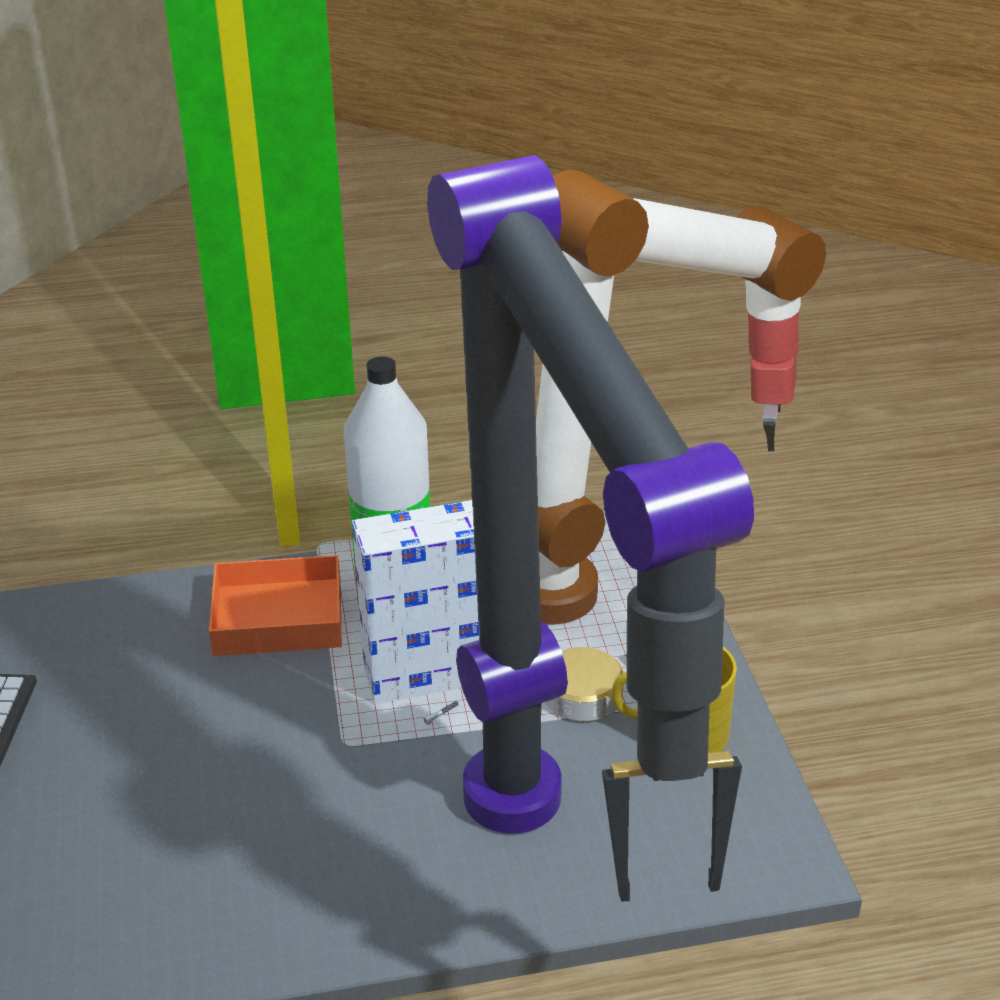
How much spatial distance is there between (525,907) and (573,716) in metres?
0.244

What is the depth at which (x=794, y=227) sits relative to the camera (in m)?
1.707

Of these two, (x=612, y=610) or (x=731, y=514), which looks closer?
(x=731, y=514)

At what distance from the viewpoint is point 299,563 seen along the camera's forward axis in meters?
1.793

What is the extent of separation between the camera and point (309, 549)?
3303mm

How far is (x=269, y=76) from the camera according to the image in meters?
3.296

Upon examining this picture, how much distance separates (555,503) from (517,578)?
0.336 m

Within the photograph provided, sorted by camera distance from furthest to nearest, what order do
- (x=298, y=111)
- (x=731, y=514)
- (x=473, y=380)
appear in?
(x=298, y=111), (x=473, y=380), (x=731, y=514)

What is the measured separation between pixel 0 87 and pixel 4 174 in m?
0.227

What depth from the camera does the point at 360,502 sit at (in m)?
1.668

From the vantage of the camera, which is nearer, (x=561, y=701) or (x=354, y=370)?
(x=561, y=701)

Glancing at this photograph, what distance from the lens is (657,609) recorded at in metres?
1.098

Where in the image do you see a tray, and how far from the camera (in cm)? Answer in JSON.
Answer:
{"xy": [276, 605], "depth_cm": 177.4}

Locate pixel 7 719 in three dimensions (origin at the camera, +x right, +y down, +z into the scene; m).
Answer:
(-0.510, 0.227, 1.615)

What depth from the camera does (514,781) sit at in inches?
58.40

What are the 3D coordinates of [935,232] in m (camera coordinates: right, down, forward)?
(1.209, -0.743, 4.333)

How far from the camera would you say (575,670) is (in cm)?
163.4

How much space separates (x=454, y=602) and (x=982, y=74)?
3.020 metres
